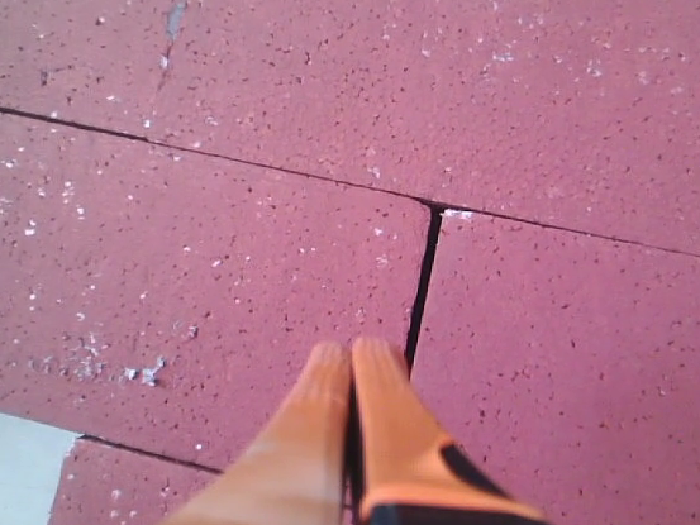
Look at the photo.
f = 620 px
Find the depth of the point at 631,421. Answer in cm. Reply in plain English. Along the camera's viewing axis, the point at 631,421 is 23.6 cm out.
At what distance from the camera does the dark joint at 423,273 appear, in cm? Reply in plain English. Along the camera's viewing axis, the dark joint at 423,273 is 24.7 cm out.
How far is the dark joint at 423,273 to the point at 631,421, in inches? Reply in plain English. Between the dark joint at 423,273 and the point at 631,421, the distance is 3.7 in.
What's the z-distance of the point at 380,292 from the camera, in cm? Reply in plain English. The point at 380,292 has a depth from the camera of 24.8 cm.
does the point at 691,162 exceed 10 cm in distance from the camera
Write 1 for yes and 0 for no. 1
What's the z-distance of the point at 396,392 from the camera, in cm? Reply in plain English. The point at 396,392 sits 9.6 cm from the camera.
